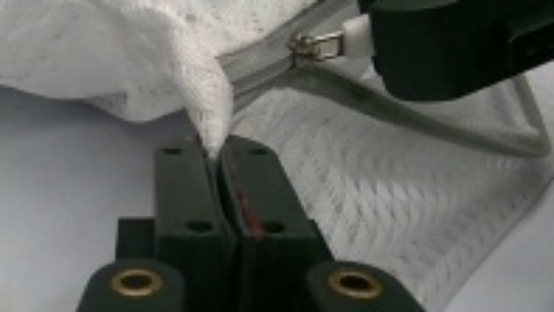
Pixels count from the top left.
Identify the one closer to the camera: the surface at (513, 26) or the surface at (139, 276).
the surface at (139, 276)
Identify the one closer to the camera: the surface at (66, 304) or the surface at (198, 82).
the surface at (198, 82)
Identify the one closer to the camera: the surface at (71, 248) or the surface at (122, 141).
the surface at (71, 248)
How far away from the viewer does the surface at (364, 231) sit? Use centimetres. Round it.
18 cm
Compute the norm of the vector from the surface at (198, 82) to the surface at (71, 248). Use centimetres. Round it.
8 cm
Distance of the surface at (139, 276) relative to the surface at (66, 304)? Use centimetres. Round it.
9 cm
